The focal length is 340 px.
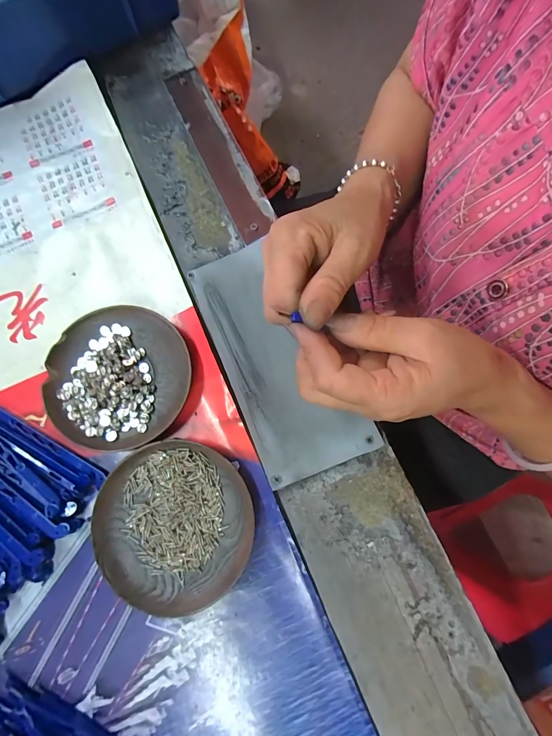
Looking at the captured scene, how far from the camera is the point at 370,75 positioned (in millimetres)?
1255

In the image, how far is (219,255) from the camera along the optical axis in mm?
308

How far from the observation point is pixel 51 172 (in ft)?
1.06

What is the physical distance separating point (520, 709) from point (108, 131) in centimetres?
57.2

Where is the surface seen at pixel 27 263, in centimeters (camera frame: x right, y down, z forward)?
(-22.4, -9.4, 30.7)

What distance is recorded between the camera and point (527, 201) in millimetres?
214

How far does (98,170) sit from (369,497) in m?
0.38

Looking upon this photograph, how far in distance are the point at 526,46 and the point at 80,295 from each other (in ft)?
1.13

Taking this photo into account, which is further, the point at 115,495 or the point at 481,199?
the point at 115,495

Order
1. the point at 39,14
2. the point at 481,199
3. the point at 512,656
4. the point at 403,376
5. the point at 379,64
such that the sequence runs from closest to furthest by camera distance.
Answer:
the point at 403,376
the point at 481,199
the point at 39,14
the point at 512,656
the point at 379,64

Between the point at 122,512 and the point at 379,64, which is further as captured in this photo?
the point at 379,64

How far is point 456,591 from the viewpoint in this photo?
9.93 inches

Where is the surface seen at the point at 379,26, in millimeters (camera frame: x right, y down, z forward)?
(398, -1311, 1309)

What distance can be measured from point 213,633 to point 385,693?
0.13 m

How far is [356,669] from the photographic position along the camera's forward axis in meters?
0.24

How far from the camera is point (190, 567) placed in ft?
0.81

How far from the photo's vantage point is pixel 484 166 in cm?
22.0

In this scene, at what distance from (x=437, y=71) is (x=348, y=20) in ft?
4.93

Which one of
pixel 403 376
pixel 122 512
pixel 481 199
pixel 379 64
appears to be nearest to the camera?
pixel 403 376

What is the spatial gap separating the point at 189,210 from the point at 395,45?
61.07 inches

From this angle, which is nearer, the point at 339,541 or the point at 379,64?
the point at 339,541

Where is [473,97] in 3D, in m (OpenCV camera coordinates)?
(0.134, -0.183, 0.231)

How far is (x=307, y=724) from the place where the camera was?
9.29 inches
